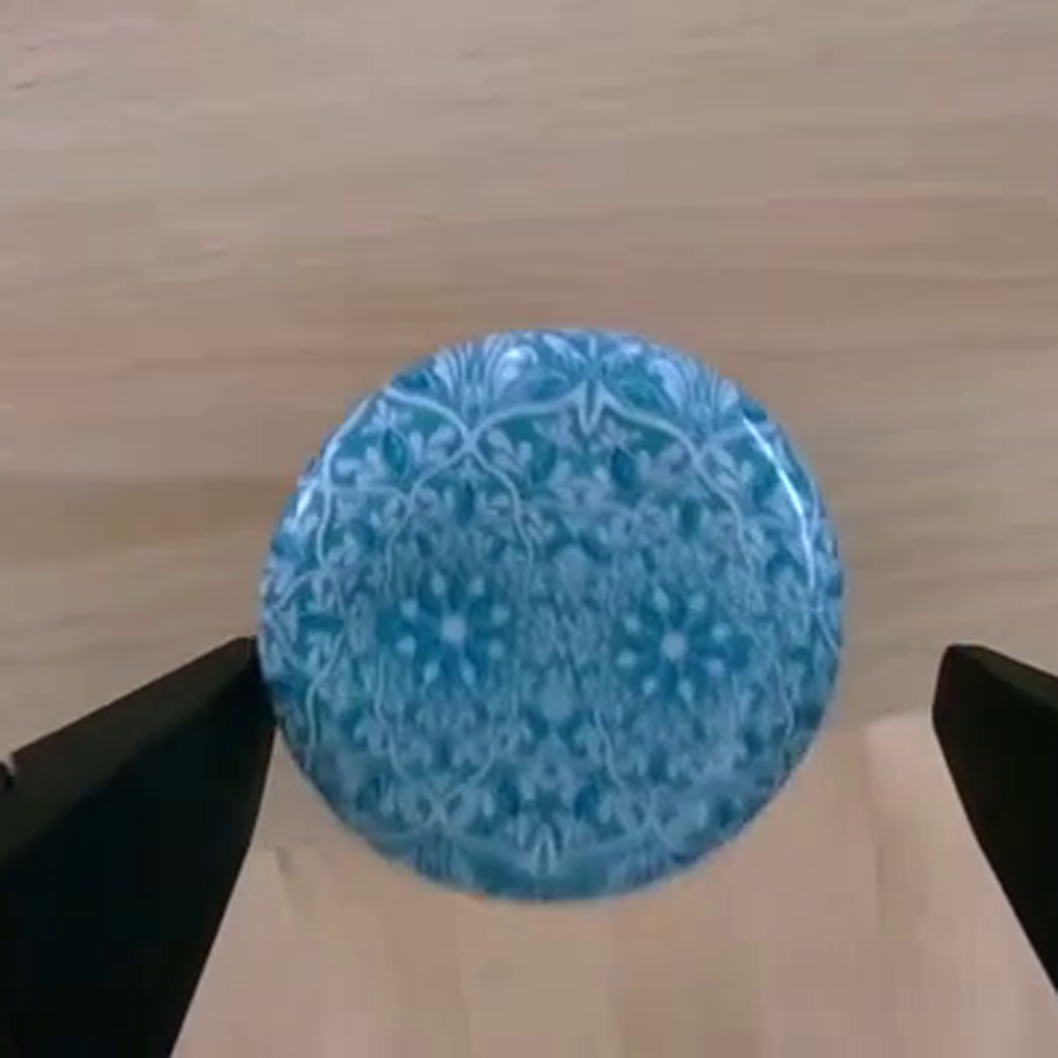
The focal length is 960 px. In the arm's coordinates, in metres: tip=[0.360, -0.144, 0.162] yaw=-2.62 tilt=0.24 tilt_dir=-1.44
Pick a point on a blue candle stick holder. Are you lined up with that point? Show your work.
Blue candle stick holder: pixel (553, 606)
Going straight down, the gripper lands at: (621, 691)
Offset right in the image ≈ -0.009 m
Offset up in the image ≈ 0.012 m
Image right, in the arm's axes = (cos(yaw), sin(yaw)) = (cos(-2.62), sin(-2.62)) = (-0.867, -0.498)
Image up, in the arm's axes = (-sin(yaw), cos(yaw)) = (0.498, -0.867)
Move = offset right × image right + offset up × image up = -0.009 × (-0.867, -0.498) + 0.012 × (0.498, -0.867) = (0.014, -0.006) m
Target = tip + move = (0.360, -0.144) + (0.014, -0.006) = (0.374, -0.150) m
Length of the move = √(0.014² + (-0.006)²) = 0.015 m
Lined up (within 0.02 m)? 0.015 < 0.02, so yes
